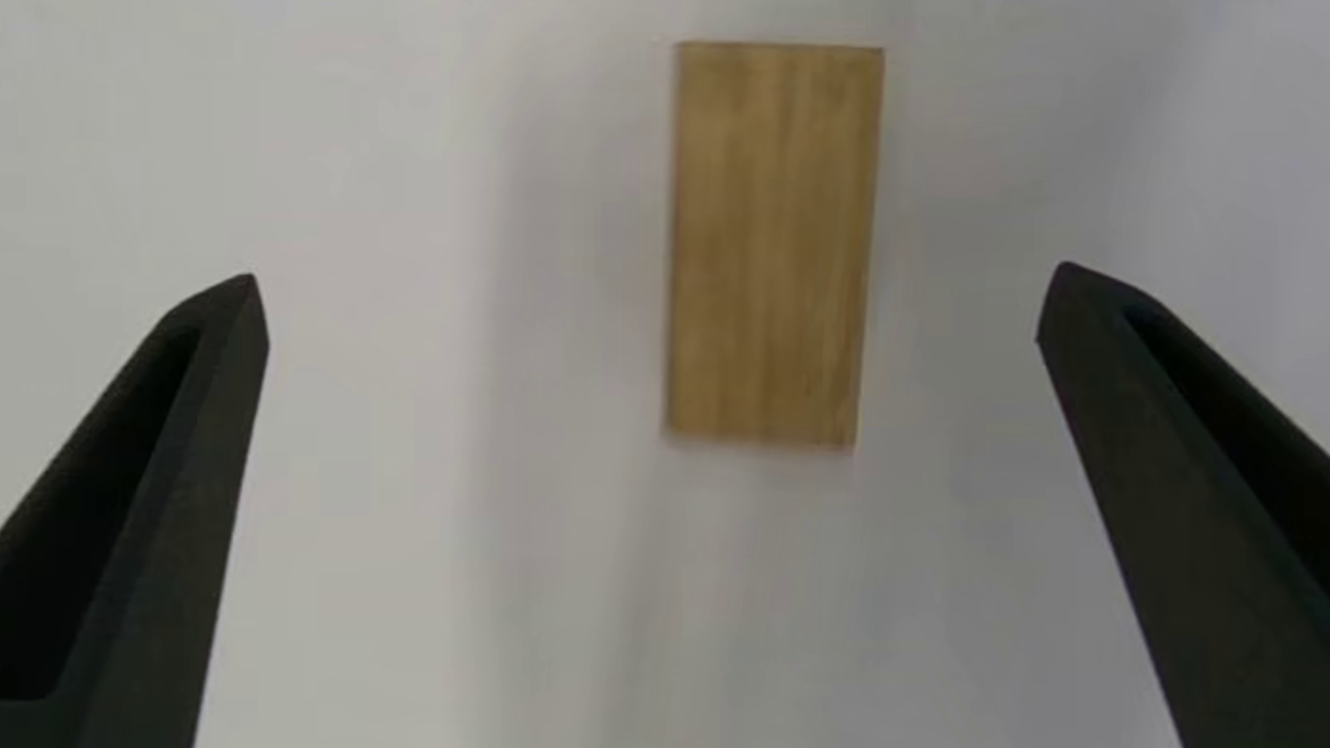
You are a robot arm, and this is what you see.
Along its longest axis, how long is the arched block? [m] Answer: about 0.058 m
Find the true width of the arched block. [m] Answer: about 0.028 m
